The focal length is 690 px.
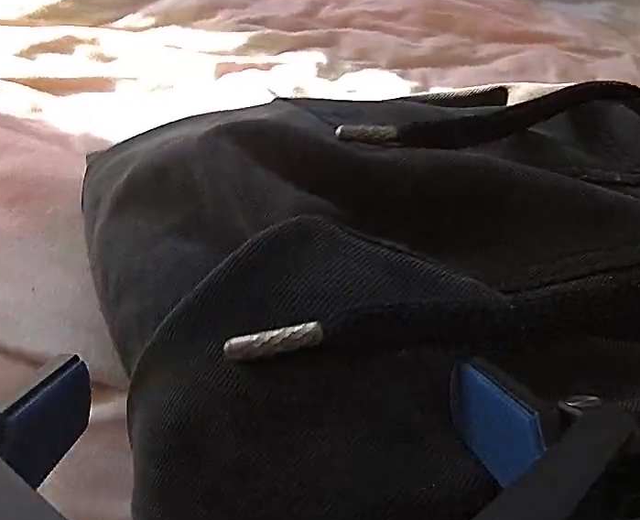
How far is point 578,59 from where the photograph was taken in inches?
24.75

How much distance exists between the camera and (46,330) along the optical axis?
28.2 centimetres

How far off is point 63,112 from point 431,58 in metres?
0.32

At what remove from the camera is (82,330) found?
28.6 cm

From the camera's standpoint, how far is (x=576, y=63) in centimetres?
62.0

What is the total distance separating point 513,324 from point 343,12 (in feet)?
1.72

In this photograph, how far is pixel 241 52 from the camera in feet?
1.78

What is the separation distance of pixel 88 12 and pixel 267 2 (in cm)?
17.1

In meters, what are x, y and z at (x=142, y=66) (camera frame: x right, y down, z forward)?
(-0.138, -0.150, 0.506)

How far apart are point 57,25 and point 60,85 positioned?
4.40 inches

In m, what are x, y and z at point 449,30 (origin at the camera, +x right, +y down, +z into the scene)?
(0.129, -0.222, 0.637)

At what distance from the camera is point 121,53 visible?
0.52m

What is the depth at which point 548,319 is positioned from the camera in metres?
0.18

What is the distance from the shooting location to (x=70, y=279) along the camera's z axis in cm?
31.0

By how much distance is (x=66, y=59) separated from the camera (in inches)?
19.64

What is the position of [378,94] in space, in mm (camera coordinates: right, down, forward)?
(46, -127, 519)

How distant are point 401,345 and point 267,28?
18.75 inches
